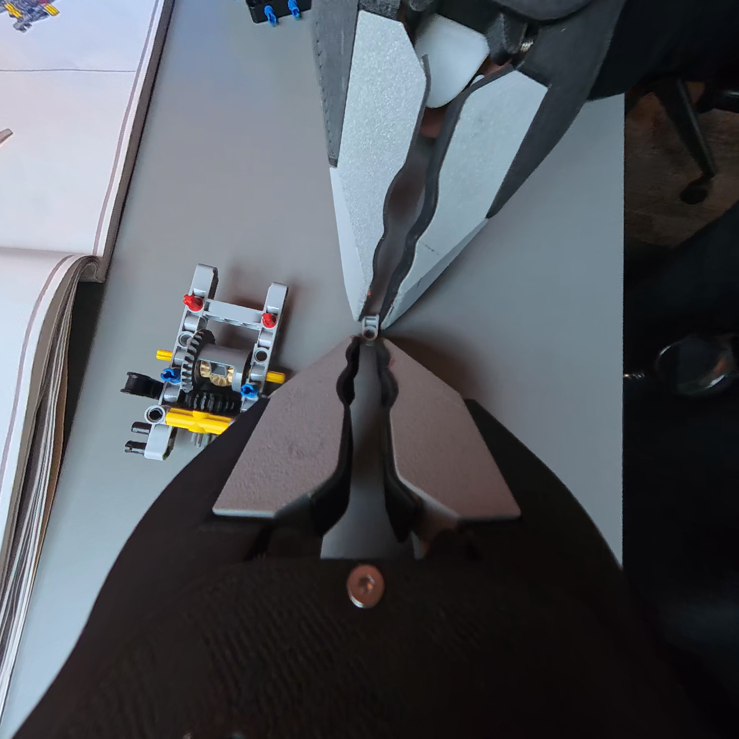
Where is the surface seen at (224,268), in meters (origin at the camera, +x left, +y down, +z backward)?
(0.076, -0.053, -0.164)

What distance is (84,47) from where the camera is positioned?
0.194m

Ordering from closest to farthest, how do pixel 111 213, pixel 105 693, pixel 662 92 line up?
1. pixel 105 693
2. pixel 111 213
3. pixel 662 92

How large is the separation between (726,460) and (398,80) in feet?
0.645

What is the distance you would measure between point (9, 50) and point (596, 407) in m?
0.401

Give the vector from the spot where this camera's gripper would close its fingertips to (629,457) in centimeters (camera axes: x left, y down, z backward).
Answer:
(-14.0, 6.3, -1.5)

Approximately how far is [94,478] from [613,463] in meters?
0.235

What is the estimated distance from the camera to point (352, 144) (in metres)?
0.108

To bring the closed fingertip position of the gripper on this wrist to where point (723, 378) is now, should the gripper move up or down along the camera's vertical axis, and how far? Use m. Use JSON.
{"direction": "down", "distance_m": 0.019}

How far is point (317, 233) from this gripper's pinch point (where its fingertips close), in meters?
0.068

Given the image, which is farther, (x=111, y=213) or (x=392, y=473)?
(x=111, y=213)

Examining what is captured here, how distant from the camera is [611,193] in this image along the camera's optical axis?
0.177 m

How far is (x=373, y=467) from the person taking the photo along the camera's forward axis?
0.141 metres

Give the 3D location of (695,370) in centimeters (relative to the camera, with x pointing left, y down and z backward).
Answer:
(-15.0, 0.0, -14.3)

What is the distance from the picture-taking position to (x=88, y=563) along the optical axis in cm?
13.0

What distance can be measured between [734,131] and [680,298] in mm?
1587

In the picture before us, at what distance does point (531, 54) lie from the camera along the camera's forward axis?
97mm

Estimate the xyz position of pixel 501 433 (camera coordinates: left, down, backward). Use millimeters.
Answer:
(-35, 17, -83)

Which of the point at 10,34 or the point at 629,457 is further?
the point at 10,34

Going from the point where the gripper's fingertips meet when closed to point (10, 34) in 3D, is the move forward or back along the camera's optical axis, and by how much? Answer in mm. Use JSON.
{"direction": "forward", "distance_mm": 45}

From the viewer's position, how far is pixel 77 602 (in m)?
0.127

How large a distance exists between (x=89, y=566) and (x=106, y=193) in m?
0.184

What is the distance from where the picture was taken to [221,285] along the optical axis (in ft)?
0.531

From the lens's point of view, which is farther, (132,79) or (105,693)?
(132,79)

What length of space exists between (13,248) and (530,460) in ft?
0.816

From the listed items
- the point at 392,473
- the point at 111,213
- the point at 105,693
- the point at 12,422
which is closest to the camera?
the point at 105,693

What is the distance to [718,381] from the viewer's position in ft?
0.440
